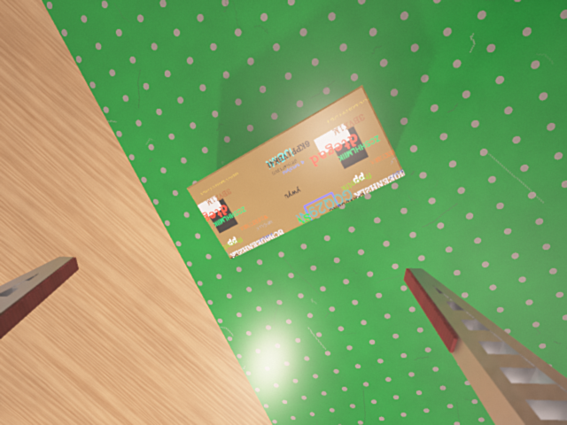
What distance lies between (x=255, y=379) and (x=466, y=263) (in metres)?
0.182

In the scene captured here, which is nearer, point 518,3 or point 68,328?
point 518,3

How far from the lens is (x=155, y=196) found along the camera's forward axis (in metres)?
0.218

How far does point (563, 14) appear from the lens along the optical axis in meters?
0.153

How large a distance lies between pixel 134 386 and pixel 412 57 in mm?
336

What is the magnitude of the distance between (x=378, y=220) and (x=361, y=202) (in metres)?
0.017

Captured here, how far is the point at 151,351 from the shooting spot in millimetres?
262

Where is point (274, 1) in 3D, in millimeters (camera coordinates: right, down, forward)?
(-5, -119, 172)

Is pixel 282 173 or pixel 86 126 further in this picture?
pixel 86 126

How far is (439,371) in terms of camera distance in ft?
0.723

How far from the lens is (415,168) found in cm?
18.5

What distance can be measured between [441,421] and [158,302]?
0.236 metres

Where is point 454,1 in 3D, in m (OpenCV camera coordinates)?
(0.089, -0.110, 0.159)

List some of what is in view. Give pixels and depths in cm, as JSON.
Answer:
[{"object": "box", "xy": [299, 174], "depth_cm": 15.3}]

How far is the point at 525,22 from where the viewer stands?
15.7cm

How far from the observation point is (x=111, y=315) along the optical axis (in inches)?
10.14

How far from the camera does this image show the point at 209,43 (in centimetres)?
18.4
